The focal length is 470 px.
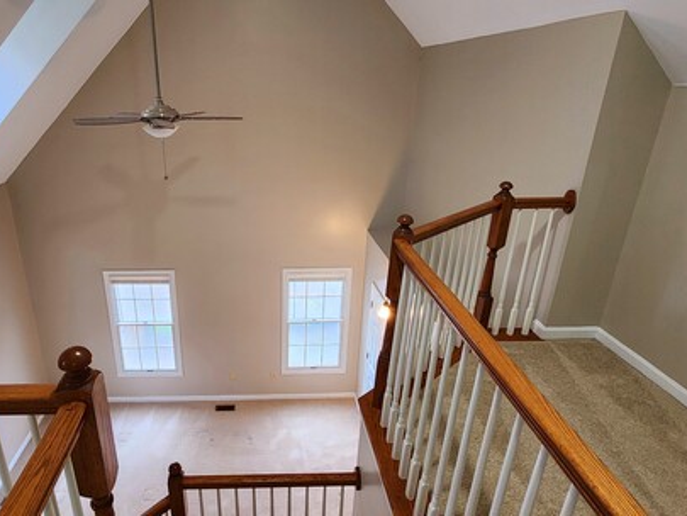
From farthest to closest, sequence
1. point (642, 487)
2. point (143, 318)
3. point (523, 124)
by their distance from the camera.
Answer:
point (143, 318)
point (523, 124)
point (642, 487)

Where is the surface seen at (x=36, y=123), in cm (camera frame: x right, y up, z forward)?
(-303, 134, 419)

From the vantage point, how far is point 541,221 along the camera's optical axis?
10.8ft

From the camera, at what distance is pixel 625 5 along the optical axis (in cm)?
270

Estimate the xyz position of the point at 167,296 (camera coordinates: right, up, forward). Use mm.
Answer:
(-2322, -499, 5848)

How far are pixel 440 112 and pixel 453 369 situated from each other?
116 inches

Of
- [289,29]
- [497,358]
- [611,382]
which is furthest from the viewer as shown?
[289,29]

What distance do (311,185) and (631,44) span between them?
3.39 m

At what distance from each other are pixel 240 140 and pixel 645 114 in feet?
12.1

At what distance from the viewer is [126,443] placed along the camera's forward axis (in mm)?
5453

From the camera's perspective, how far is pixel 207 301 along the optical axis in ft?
19.4

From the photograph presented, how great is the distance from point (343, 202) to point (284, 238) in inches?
33.2

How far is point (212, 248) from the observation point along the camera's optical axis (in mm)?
5672

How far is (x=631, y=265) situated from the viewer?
3259 millimetres

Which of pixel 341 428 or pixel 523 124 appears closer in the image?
pixel 523 124

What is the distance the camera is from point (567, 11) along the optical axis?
3.01 m

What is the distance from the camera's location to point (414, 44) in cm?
533

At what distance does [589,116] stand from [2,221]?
5606 mm

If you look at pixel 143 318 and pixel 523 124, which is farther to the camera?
pixel 143 318

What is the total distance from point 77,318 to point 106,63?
10.4 feet

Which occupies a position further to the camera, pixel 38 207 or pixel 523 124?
pixel 38 207

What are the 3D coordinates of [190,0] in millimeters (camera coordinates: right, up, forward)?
(-1588, 2658, 4651)

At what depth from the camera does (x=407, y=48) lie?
17.4 feet
